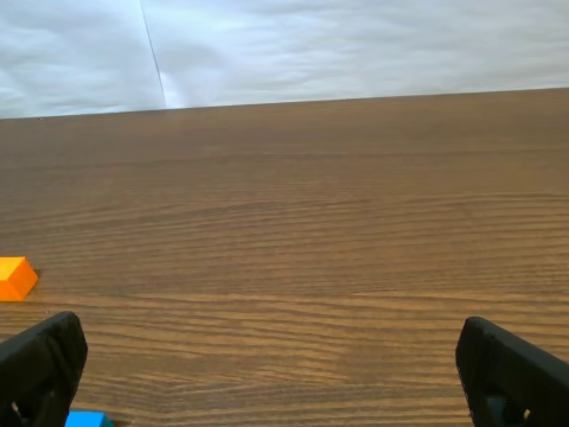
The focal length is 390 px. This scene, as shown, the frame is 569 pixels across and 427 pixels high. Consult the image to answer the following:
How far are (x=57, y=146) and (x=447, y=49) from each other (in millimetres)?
568

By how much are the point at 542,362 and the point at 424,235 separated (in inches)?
11.02

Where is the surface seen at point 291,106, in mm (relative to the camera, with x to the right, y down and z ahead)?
(9, -162, 591)

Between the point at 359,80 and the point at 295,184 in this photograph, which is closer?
the point at 295,184

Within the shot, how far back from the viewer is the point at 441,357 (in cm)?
25.2

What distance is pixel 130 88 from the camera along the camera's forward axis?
1.984ft

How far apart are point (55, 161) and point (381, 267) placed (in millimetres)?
440

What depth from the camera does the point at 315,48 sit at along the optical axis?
0.560 meters

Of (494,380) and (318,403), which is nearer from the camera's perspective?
(494,380)

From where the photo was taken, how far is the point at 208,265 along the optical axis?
0.332m

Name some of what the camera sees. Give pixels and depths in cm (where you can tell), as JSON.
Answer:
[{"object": "blue cube", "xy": [88, 418]}, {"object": "orange cube", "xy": [7, 279], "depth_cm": 29.8}, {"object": "pale wall", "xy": [366, 48], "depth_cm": 55.8}]

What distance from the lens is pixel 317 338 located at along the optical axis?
10.56 inches

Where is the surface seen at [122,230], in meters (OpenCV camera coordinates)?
(-0.160, 0.017, 0.377)

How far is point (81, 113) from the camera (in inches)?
24.81

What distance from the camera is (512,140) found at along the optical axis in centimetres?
46.6

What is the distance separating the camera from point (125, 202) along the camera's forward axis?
41.6 cm

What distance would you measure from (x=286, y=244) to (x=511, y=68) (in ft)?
1.497
